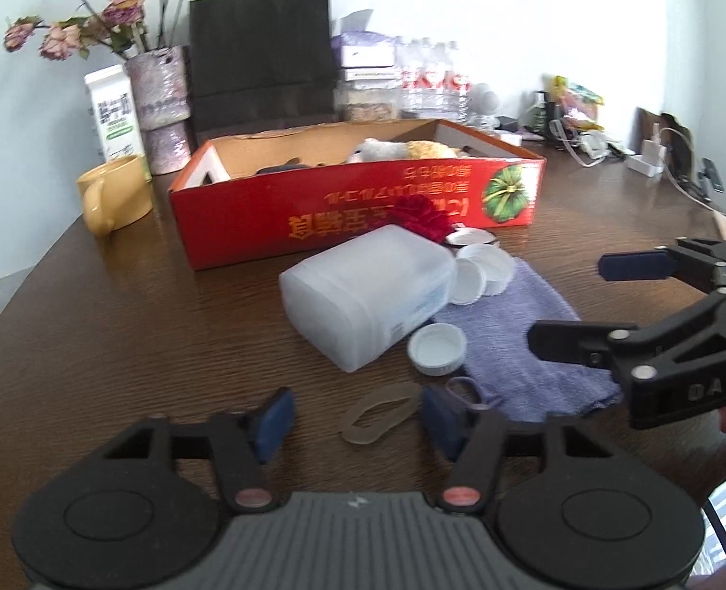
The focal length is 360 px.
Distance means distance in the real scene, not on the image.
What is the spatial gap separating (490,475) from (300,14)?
0.675 meters

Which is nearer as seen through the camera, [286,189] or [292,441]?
[292,441]

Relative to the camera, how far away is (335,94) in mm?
582

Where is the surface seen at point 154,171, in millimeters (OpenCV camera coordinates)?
(-392, -238, 561)

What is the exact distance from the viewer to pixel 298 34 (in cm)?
48.9

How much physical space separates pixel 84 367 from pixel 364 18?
651mm

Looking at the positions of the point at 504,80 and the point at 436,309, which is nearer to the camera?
the point at 436,309

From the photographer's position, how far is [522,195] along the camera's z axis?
0.307 m

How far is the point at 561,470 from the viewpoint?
0.061m

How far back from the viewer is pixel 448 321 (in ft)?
0.684

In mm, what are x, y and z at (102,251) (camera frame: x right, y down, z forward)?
(-294, -52, 322)

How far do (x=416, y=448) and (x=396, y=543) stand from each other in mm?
104

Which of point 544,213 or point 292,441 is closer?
point 292,441

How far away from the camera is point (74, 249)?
0.337 metres

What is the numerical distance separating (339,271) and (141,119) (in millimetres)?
563

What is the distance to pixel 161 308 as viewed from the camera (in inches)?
9.16

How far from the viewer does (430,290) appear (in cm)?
18.8

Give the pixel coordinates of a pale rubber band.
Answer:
[380,412]
